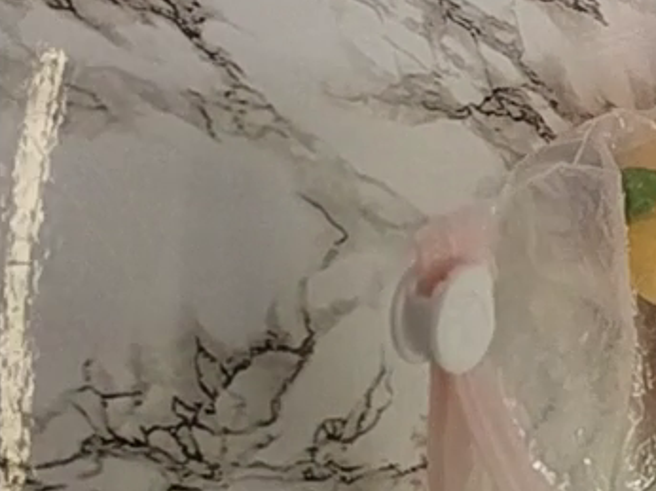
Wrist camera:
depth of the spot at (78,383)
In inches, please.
4.5
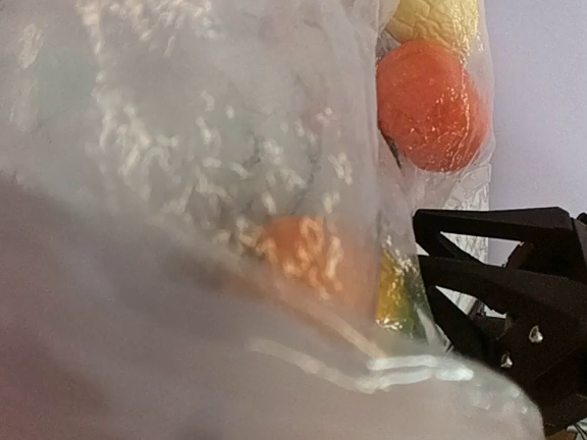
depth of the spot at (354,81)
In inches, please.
7.0
